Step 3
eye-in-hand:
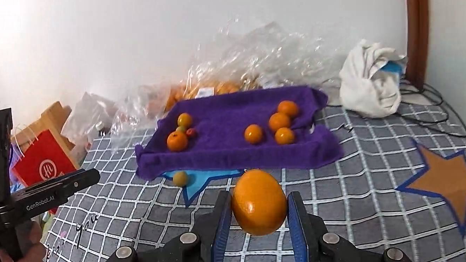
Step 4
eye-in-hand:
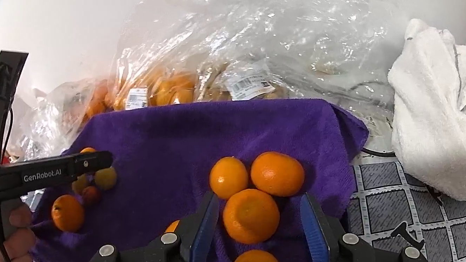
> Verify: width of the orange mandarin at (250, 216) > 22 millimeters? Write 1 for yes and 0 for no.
1
